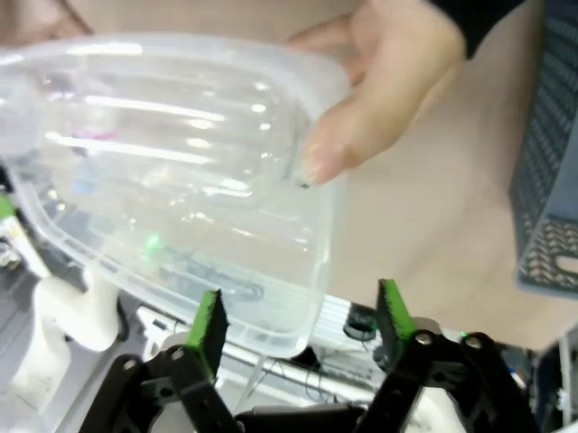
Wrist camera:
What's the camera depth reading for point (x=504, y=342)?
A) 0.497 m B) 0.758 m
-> A)
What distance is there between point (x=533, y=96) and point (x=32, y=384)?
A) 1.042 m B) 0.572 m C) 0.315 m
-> A)
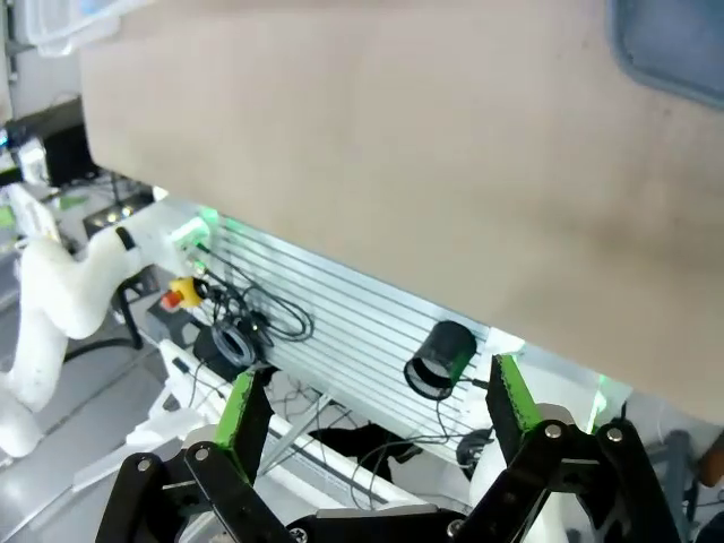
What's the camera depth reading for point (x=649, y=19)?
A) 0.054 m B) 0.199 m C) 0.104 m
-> B)
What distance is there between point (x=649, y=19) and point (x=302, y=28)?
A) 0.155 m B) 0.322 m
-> B)
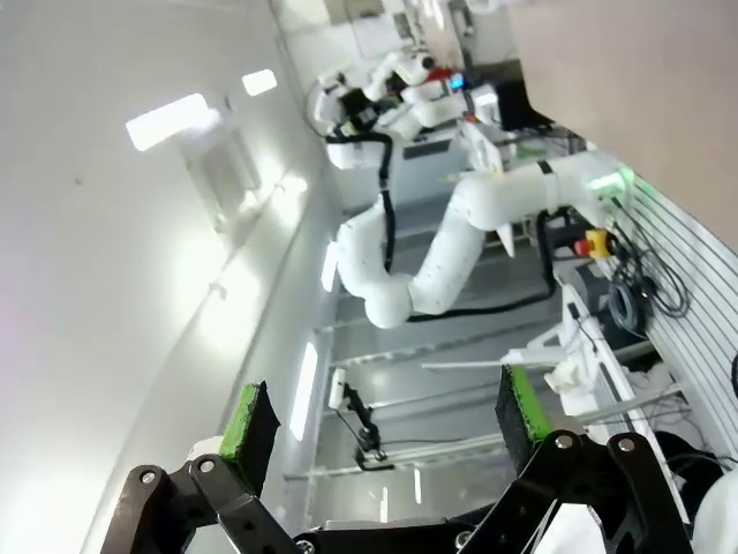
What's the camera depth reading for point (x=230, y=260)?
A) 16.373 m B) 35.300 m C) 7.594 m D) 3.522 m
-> D)
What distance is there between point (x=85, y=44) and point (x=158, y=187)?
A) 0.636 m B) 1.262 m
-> B)
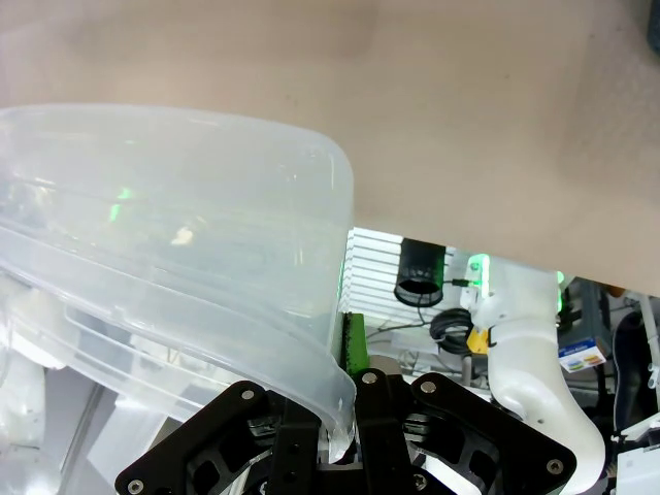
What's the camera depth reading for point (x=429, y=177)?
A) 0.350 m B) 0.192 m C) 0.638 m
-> A)
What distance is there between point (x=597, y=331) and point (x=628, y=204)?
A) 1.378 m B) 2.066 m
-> A)
